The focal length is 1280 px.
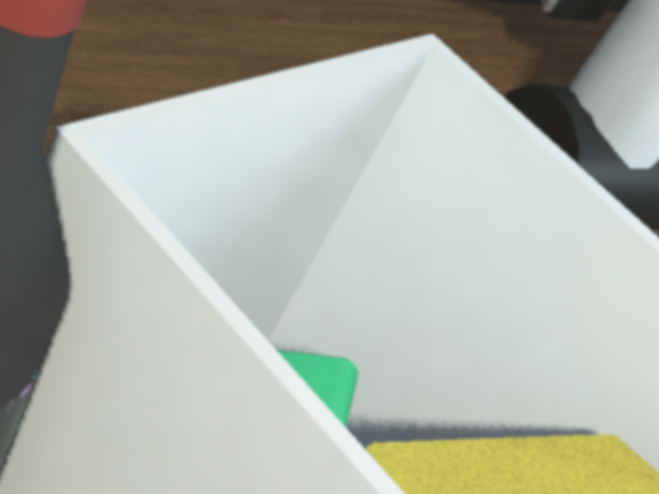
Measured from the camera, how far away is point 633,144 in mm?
704

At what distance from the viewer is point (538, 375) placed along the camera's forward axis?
55.1 centimetres

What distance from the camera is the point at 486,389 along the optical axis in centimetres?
57.1

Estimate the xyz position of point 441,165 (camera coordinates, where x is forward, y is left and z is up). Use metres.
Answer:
(0.556, -0.047, 0.035)

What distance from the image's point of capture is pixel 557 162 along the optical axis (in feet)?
1.699

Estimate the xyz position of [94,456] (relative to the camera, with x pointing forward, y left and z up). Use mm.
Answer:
(443, 83, -74)

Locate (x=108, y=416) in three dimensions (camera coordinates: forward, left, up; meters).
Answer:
(0.431, 0.076, -0.058)

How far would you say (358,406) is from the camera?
2.058 ft

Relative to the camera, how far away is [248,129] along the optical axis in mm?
483

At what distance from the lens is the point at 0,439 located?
42.7 centimetres

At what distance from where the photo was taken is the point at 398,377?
1.983ft

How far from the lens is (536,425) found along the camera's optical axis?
1.830 feet
